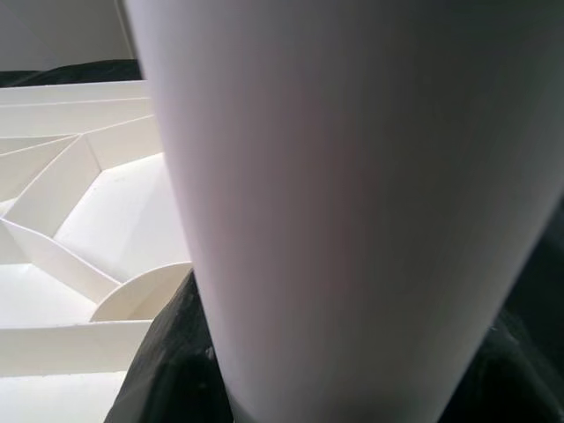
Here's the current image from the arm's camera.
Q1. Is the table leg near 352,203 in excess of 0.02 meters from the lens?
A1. yes

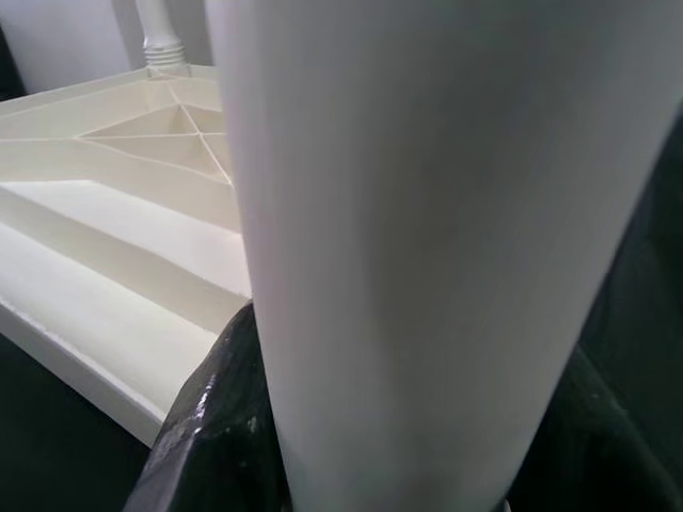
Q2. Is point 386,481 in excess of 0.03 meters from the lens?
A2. yes

